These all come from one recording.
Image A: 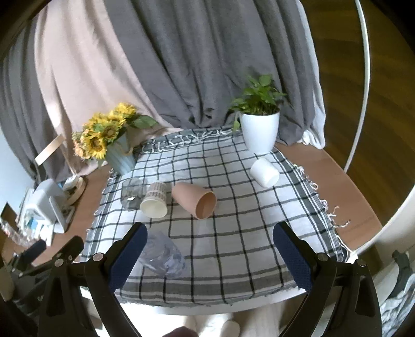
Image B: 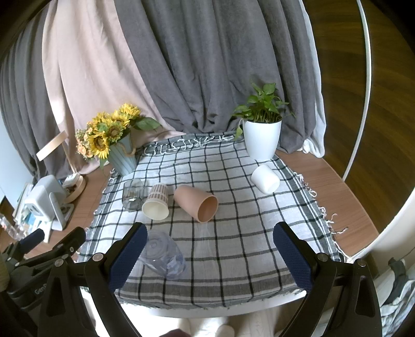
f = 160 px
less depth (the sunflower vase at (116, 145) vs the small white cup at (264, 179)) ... The small white cup
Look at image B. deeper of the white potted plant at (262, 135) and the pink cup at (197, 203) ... The white potted plant
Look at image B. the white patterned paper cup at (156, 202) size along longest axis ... 0.100 meters
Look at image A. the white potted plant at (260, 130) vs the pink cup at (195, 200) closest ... The pink cup
